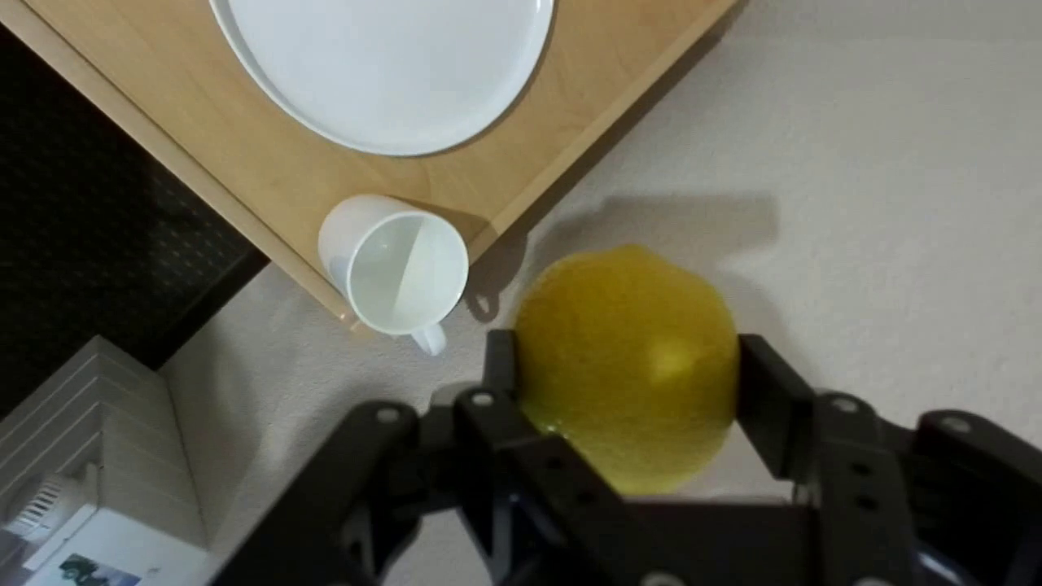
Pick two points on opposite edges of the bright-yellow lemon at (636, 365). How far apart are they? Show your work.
Actual span ≈ 6.3 cm
Endpoints: (535, 283), (725, 438)
Span in pixels = √((725 - 535)² + (438 - 283)²) = 245 px
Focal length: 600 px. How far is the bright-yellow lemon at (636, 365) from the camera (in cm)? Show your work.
Distance = focal length × actual span / span in pixels = 600 × 6.3 / 245 = 15.4 cm
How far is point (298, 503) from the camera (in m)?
0.090
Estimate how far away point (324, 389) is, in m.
0.736
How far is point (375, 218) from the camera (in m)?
0.404
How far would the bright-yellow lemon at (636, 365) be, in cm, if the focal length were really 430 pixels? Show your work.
Distance = focal length × actual span / span in pixels = 430 × 6.3 / 245 = 11.1 cm
